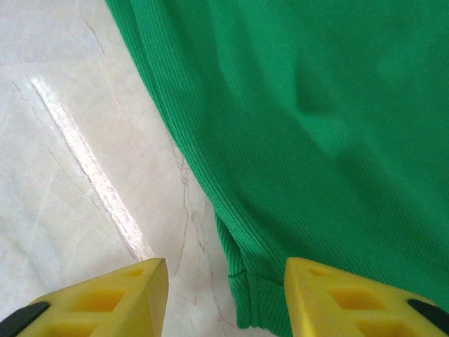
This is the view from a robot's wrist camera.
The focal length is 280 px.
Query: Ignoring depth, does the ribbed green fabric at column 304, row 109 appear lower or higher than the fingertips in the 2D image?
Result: higher
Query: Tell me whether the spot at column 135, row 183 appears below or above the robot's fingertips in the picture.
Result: above
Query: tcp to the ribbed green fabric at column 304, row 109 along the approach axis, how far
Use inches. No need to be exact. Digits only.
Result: 2
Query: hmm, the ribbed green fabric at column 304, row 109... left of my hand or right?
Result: right
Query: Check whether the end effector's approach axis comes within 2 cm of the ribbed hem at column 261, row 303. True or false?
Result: false
